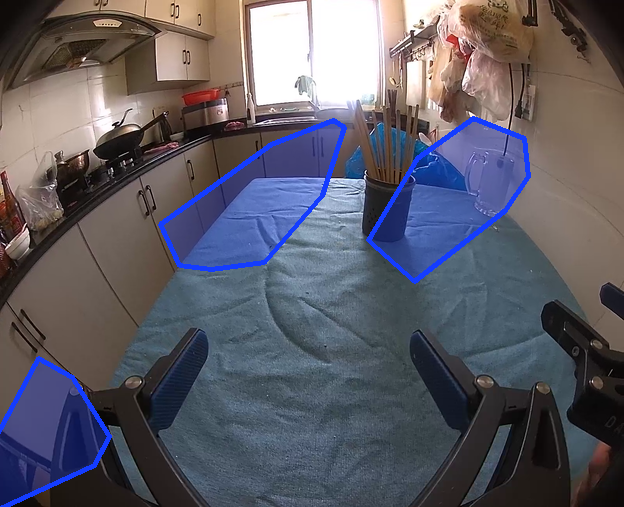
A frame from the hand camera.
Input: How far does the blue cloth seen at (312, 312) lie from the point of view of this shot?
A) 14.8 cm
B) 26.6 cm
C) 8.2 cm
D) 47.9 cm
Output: B
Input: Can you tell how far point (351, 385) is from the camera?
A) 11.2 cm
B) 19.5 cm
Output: B
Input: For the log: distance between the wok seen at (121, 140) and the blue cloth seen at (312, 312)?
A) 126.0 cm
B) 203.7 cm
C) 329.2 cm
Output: A
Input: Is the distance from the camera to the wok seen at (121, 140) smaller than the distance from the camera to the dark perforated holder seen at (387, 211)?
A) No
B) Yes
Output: A
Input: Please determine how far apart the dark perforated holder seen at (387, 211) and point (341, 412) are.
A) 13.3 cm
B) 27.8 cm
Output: B
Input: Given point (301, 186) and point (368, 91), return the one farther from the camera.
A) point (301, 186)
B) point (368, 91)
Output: B
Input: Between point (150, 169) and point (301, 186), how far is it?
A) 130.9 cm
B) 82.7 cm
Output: B
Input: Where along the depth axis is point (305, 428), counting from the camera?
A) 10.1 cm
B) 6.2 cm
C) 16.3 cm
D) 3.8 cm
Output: C
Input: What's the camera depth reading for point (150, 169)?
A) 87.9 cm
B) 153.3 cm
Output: A
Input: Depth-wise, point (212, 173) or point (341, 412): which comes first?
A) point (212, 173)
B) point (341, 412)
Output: B
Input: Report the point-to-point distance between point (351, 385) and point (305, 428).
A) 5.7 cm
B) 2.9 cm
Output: A
